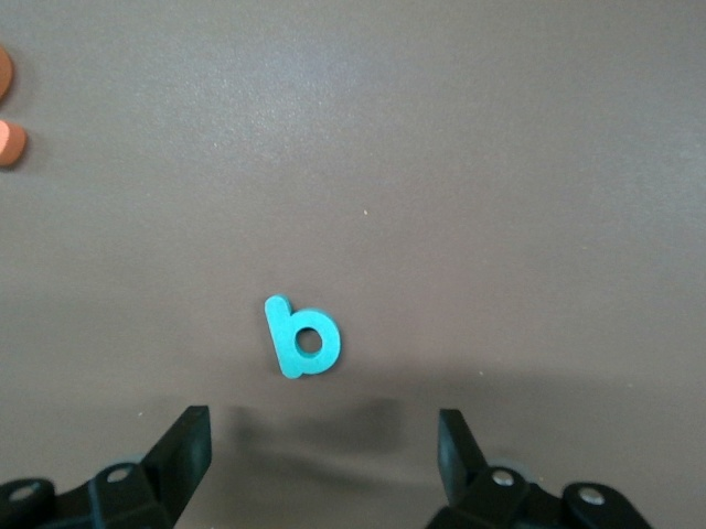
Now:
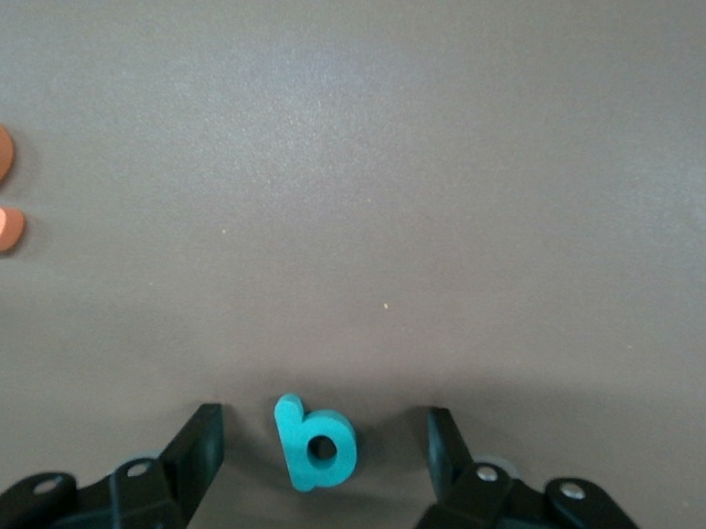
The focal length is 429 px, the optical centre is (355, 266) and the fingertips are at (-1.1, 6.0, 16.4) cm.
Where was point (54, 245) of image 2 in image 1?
[55, 160]
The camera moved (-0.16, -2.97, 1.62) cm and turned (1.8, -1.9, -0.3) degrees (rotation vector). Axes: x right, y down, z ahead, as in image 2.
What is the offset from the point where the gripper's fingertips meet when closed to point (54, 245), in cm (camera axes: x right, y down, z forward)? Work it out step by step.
In image 1: (55, 160)
Lens distortion: small
Corrected for the turn = (55, 160) rotated by (-1.8, 1.9, 0.3) degrees = (78, 175)
Disparity in y = 175 - 245 = -70 px
Pixels from centre = 175 - 266 = -91 px
Depth = (focal length * move down - pixels from centre * move ahead) / disparity = (429 * (-2.97) - (-91) * 1.62) / (-70) = (-1274.13 - (-147.42)) / (-70) = -1126.71 / (-70) = 16.1 cm
Right of the camera ~ -11.5 cm
Down from the camera ~ -0.8 cm
Offset = (right, down, depth) - fingertips = (-11.5, -0.8, 16.1) - (-1.1, 6.0, 16.4) = (-10.4, -6.8, -0.3) cm
Between the fingers? no
